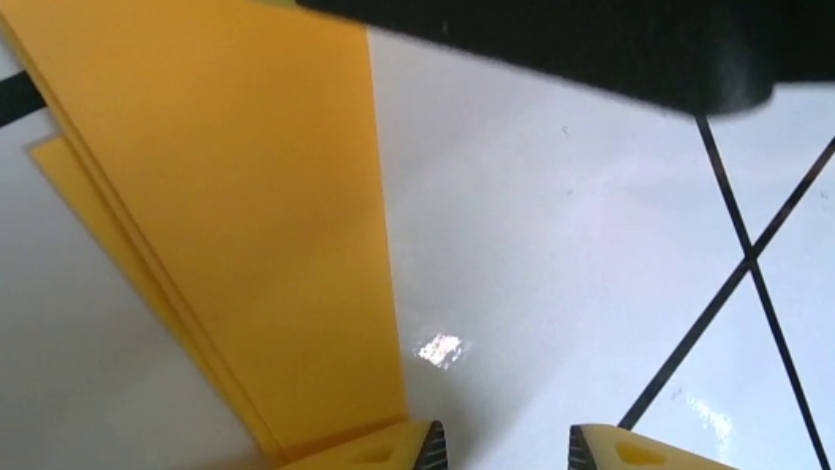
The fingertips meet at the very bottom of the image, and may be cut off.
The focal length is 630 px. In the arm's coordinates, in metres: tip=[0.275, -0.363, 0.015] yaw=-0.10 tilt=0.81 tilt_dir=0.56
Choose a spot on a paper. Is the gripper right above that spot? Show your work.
Paper: pixel (233, 190)
Where the gripper would land: (467, 434)
Gap right in the picture ≈ -0.037 m
Gap up in the picture ≈ 0.038 m
Picture right, in the arm's axes = (cos(yaw), sin(yaw)) = (cos(-0.10), sin(-0.10)) = (0.995, -0.100)
Picture up, in the arm's axes = (-sin(yaw), cos(yaw)) = (0.100, 0.995)
Move = gap right · picture right + gap up · picture up = -0.037 · (0.995, -0.100) + 0.038 · (0.100, 0.995) = (-0.033, 0.042) m
Target = tip + move = (0.275, -0.363) + (-0.033, 0.042) = (0.242, -0.321) m
Distance to move = √((-0.033)² + 0.042²) = 0.053 m
Lined up (within 0.02 m)? 0.053 ≥ 0.02, so no
